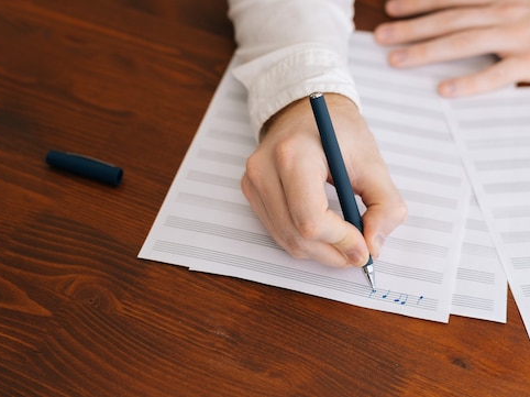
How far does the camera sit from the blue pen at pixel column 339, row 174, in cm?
about 67.9 cm
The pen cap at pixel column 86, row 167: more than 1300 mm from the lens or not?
no
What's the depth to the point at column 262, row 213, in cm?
about 70.5 cm
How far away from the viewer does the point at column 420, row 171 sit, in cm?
about 75.8 cm
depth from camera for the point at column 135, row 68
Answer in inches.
about 31.7 in
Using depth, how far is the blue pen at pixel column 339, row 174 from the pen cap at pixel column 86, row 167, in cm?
about 17.7 cm
